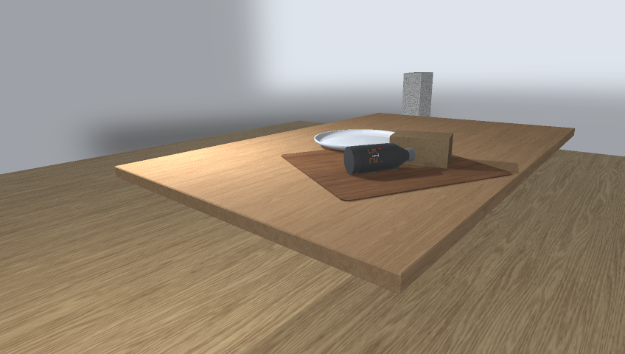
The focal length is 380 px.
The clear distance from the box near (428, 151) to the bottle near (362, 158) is 0.006 m.
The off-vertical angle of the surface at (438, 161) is 0°.
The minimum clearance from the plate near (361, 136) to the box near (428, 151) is 0.038 m.
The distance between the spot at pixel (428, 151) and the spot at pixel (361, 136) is 0.363 m.
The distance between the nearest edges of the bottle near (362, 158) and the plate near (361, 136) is 0.119 m.
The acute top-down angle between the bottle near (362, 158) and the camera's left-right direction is 16°.
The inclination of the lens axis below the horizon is 17°.
